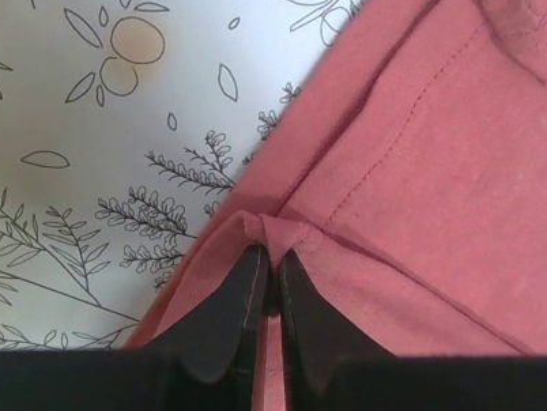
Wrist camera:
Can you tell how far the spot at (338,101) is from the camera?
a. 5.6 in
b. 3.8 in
a
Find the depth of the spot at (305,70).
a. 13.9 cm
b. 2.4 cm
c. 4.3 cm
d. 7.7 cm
a
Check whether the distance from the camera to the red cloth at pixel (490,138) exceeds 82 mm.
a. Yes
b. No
a
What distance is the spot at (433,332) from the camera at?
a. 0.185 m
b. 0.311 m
a
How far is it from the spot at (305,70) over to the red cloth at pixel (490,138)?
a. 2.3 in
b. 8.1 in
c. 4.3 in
a
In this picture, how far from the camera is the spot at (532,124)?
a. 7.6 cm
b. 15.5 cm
b
